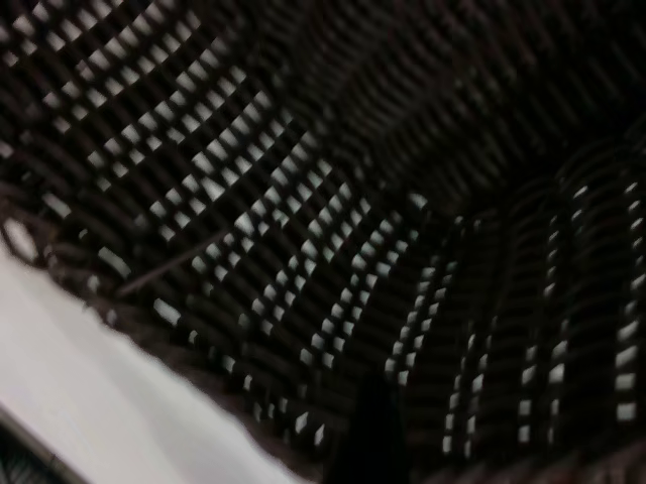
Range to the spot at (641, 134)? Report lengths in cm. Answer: 17.8 cm
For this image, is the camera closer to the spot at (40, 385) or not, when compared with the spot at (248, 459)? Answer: no
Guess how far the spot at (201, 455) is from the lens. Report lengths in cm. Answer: 55.2 cm
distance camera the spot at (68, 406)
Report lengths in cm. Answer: 68.2 cm
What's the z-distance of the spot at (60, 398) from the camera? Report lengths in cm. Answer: 67.9 cm
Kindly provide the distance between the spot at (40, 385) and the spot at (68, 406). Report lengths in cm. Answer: 4.1 cm
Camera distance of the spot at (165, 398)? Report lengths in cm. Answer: 51.4 cm
